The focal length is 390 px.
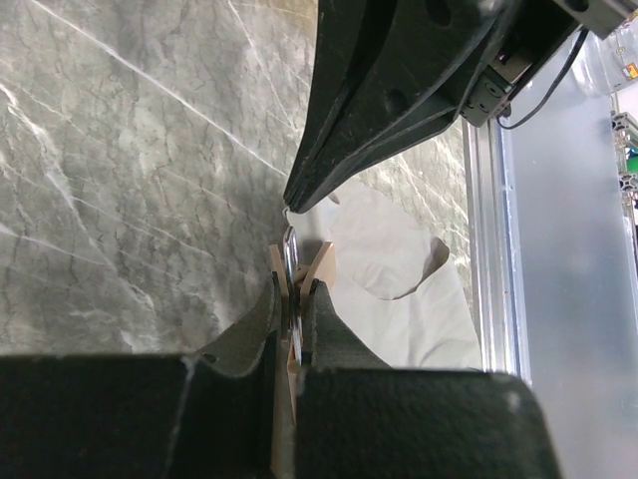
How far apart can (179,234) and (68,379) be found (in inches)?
7.65

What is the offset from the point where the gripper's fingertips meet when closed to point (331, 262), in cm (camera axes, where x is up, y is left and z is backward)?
(0.8, -1.2, -2.7)

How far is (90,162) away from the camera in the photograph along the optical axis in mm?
195

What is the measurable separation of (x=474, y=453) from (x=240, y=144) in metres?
0.240

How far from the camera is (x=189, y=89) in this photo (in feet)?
0.759

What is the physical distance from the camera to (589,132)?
0.649m

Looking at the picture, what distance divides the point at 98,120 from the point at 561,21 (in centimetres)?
20.3

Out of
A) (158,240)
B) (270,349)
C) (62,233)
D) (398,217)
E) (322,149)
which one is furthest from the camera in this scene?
(398,217)

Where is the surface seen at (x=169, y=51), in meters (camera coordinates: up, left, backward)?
(0.112, 0.087, -0.227)

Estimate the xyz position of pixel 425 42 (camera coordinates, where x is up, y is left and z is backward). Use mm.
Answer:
(47, -25, -92)

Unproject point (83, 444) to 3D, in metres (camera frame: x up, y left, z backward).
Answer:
(-0.015, 0.018, -0.029)

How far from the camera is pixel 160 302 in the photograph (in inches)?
8.15

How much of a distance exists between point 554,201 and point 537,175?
0.053 metres

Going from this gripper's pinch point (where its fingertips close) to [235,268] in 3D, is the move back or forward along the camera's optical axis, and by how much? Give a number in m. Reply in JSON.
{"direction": "forward", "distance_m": 0.086}

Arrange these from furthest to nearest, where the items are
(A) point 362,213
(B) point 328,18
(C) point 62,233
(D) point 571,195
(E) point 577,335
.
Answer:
(D) point 571,195
(E) point 577,335
(A) point 362,213
(C) point 62,233
(B) point 328,18

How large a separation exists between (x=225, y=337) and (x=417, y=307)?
26.5cm

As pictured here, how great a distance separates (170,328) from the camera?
0.683 ft

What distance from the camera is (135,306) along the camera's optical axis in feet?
0.653

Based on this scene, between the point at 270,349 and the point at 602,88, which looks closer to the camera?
the point at 270,349

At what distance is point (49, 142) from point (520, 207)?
0.464m

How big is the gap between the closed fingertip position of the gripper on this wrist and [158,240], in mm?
102

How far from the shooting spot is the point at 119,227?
199 mm

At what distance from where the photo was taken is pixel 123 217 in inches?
7.90

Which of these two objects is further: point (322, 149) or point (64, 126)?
point (64, 126)

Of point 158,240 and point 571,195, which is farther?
point 571,195

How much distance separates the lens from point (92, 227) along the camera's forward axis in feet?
0.629

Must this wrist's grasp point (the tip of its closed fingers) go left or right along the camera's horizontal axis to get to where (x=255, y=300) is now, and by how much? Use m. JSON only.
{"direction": "left", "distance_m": 0.032}
